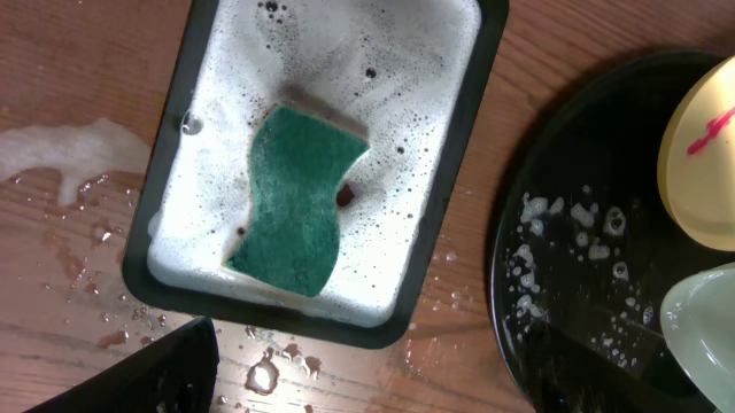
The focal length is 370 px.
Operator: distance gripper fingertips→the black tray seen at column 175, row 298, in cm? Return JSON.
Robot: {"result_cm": 19.5}
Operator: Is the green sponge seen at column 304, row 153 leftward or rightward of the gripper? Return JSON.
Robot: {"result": "left"}
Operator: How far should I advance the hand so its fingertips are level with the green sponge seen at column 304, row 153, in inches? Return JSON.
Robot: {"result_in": 6.5}
